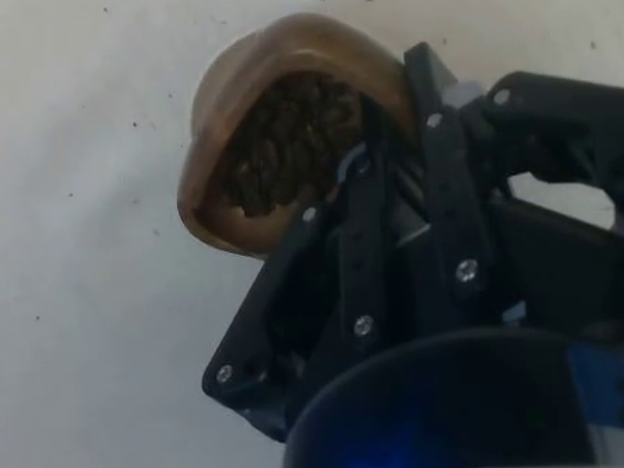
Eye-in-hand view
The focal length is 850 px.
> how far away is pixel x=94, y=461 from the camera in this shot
approximately 24.8 inches
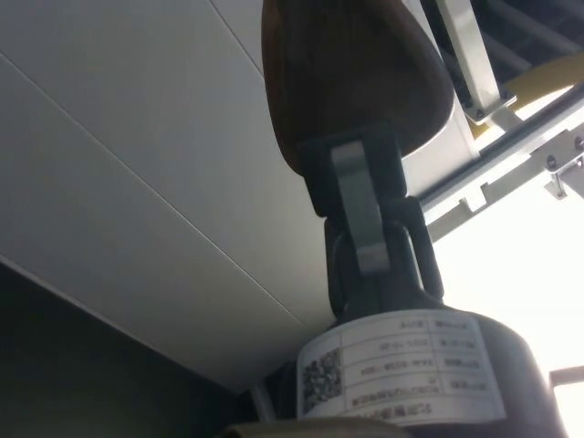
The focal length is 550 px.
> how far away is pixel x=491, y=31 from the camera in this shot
approximately 104.9 inches
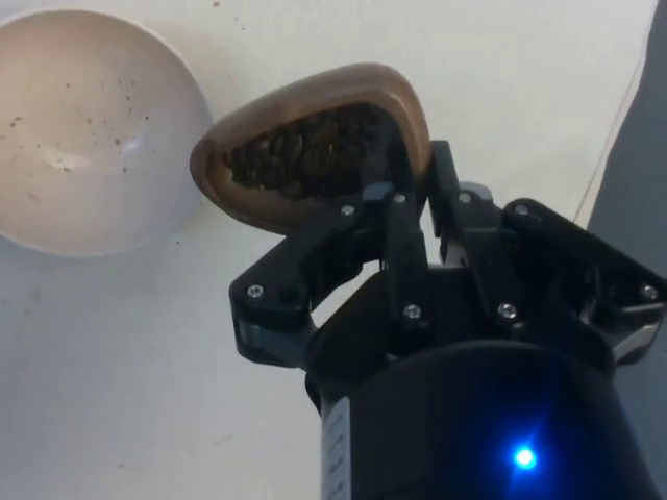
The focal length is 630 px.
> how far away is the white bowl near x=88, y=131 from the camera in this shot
approximately 13.4 inches
